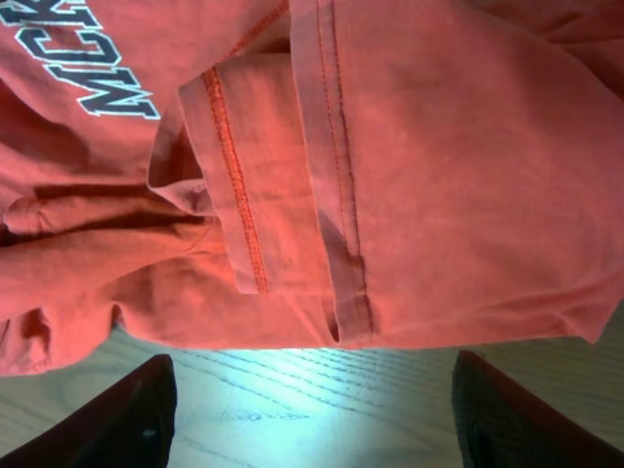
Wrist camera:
> Find the distance between the surface at (576, 416) and the camera.
~0.249 metres
> Checking: how far is the surface at (105, 139) from my camera right now?
~0.240 metres
> the camera and the surface at (169, 129) less than 0.33 metres apart? Answer yes or no.
Yes
> How much more distant from the viewpoint is the surface at (176, 359) than the surface at (87, 77)?
~0.063 metres
> I'd like to know the distance between the surface at (169, 129) and the surface at (576, 416).
~0.283 metres
> What depth would a depth sensor at the camera report for the surface at (87, 284)?
~0.232 metres
> Next, the distance between the surface at (87, 284) and the surface at (120, 52).
~0.127 metres
> Guess how far the surface at (120, 52) is from the lens.
~0.224 metres
